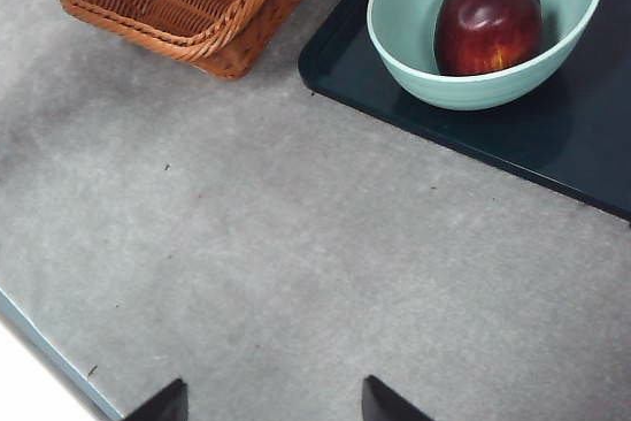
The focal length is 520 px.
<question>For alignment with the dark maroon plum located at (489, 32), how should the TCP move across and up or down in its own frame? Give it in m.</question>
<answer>Right: 0.116 metres; up: 0.090 metres.</answer>
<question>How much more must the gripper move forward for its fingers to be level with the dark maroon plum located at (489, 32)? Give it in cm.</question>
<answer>About 20.3 centimetres.</answer>
